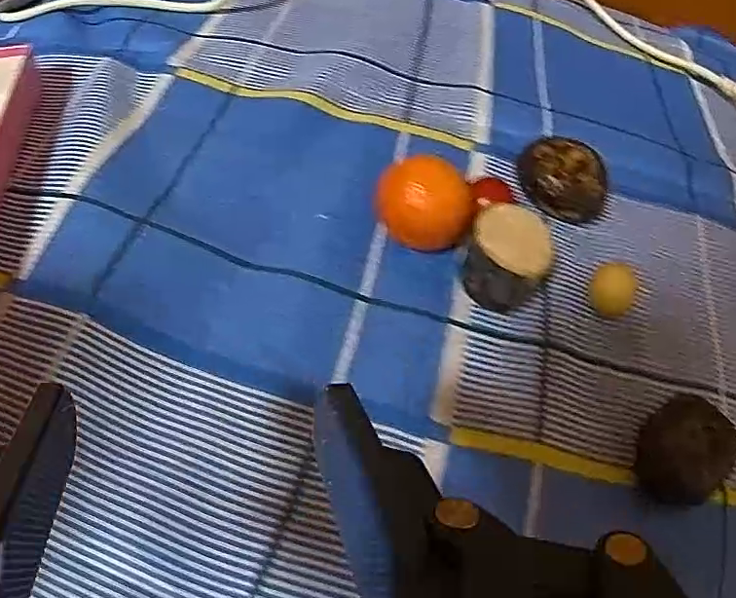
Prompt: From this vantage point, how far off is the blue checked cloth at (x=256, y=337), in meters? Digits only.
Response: 0.215

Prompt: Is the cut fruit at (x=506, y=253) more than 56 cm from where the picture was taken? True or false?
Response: False

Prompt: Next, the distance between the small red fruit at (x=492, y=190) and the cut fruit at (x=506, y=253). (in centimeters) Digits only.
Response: 3.7

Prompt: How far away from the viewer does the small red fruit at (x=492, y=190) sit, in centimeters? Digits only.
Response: 25.1

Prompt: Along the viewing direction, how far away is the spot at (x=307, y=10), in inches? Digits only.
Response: 14.0

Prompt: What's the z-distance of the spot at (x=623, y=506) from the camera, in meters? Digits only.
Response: 0.198

